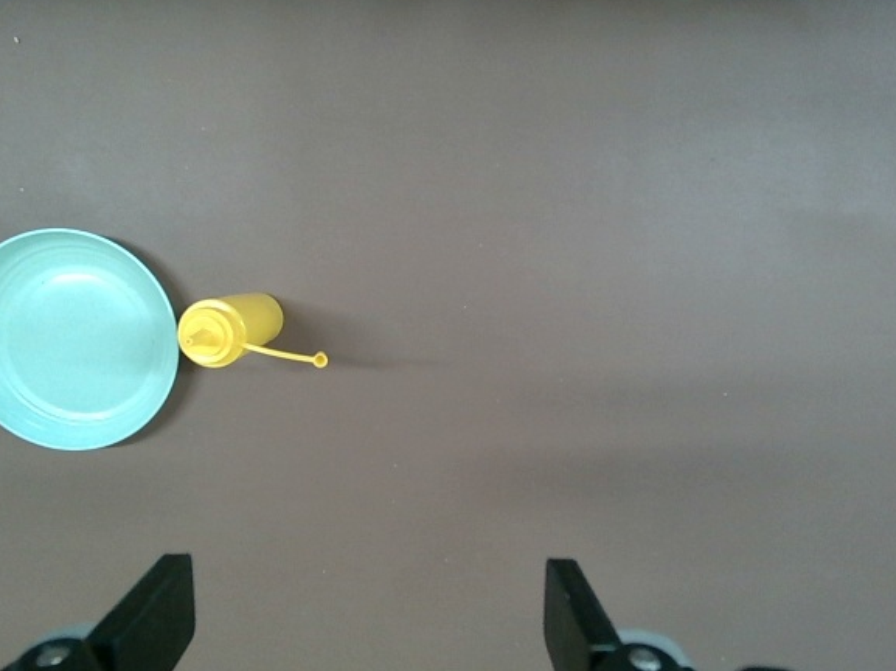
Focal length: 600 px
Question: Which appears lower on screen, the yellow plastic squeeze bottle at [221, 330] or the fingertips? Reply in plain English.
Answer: The fingertips are lower in the frame.

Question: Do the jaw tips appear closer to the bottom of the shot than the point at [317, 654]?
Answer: No.

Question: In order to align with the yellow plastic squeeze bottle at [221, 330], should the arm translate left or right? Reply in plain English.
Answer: Horizontally, the yellow plastic squeeze bottle at [221, 330] is offset from the gripper to the left.

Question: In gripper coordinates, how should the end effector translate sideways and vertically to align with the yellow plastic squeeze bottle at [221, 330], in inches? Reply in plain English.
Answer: The sideways and vertical offset from the gripper's axis to the yellow plastic squeeze bottle at [221, 330] is 4.6 inches left and 1.8 inches up.

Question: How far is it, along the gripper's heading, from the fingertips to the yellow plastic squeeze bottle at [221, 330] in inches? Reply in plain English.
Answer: The gripper's remaining advance to be level with the yellow plastic squeeze bottle at [221, 330] is 10.0 inches.

